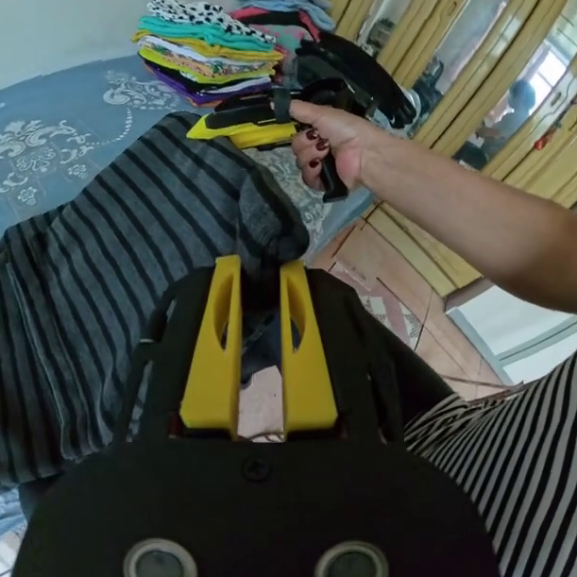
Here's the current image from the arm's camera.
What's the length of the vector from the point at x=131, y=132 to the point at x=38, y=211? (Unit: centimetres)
35.2 centimetres
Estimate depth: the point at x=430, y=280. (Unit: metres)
1.954 metres
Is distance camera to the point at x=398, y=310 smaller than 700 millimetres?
no
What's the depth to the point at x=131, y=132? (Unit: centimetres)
56.8 centimetres
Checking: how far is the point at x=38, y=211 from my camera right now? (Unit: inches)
14.5 inches
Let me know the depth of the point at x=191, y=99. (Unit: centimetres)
72.7 centimetres
